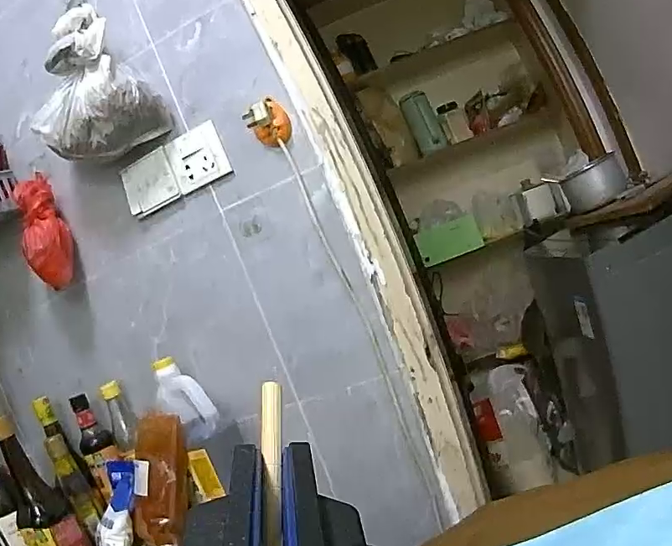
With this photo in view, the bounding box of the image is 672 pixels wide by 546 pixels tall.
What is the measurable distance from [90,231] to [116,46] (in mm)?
312

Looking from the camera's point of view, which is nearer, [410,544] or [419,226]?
[410,544]

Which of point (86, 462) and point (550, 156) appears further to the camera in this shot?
point (550, 156)

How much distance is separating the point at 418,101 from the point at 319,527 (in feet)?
6.593

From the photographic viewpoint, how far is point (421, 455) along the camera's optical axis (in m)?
0.711

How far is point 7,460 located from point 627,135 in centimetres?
195.0

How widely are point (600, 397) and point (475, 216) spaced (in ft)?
3.154

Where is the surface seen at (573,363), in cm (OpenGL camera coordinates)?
(66.3, -23.0, -130.2)

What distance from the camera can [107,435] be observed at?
2.491 feet

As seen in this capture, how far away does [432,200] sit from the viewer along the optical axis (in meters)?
2.010

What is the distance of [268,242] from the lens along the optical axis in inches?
28.33

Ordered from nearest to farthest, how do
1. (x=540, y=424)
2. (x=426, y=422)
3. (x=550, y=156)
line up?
1. (x=426, y=422)
2. (x=540, y=424)
3. (x=550, y=156)

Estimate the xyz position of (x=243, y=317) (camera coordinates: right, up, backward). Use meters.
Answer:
(-0.134, -0.064, -0.736)

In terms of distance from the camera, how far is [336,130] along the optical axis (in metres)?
0.710

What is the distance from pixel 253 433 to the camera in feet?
2.450

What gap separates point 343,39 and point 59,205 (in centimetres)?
151.6

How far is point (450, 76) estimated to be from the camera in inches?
77.43

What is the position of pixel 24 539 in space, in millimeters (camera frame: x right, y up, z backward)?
(-463, -399, -597)

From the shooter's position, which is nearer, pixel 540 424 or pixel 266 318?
pixel 266 318

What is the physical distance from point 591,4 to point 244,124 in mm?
1315

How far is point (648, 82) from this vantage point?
122.9cm

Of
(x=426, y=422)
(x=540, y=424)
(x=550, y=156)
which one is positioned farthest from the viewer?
(x=550, y=156)

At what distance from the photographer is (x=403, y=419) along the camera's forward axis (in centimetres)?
71.1
